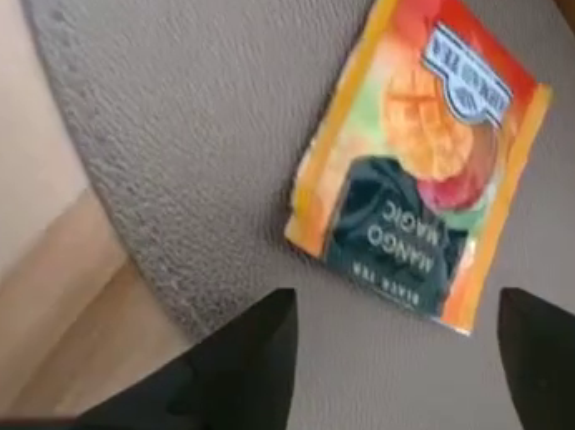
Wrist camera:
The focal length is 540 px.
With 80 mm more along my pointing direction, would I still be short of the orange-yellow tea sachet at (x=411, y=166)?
Nope
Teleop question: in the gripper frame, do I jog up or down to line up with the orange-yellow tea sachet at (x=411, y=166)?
Up
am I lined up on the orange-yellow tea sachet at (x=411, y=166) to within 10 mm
Nope
